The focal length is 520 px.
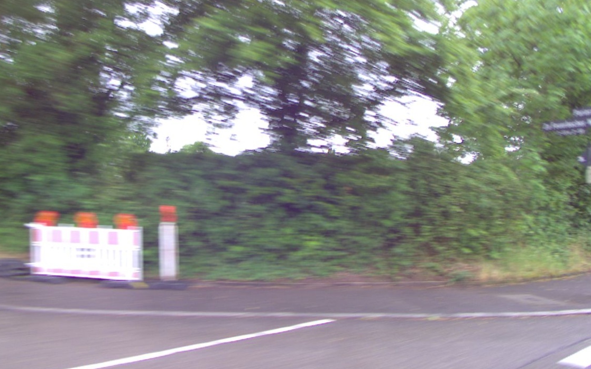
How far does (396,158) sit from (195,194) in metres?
3.98

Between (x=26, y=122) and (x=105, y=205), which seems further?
(x=26, y=122)

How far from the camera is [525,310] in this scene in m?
8.80

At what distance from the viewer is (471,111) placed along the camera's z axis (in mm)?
11294

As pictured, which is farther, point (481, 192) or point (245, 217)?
point (481, 192)

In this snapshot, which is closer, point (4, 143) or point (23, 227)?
point (23, 227)

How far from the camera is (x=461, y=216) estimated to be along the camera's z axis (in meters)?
11.5

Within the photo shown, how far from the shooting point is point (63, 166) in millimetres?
11059

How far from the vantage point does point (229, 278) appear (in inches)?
387

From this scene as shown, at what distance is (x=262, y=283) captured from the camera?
976 centimetres

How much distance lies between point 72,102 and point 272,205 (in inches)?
188

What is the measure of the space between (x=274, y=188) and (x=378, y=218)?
218cm

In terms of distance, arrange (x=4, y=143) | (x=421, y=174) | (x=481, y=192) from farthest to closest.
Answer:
(x=4, y=143) → (x=481, y=192) → (x=421, y=174)

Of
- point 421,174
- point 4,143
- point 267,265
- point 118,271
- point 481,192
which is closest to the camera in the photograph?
point 118,271

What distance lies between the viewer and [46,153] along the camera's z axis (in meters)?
10.9

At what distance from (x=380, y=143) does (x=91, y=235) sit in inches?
245

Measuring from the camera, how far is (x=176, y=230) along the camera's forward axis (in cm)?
999

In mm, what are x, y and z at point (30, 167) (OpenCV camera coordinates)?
(-5823, -391, 10919)

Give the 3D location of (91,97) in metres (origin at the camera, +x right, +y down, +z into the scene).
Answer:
(-5.22, -2.17, 12.96)

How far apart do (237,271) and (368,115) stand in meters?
4.20

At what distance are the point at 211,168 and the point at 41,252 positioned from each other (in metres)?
4.17

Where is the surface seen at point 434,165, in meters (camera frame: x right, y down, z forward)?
(2.78, -0.36, 11.30)

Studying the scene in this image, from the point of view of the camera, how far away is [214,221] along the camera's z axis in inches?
412
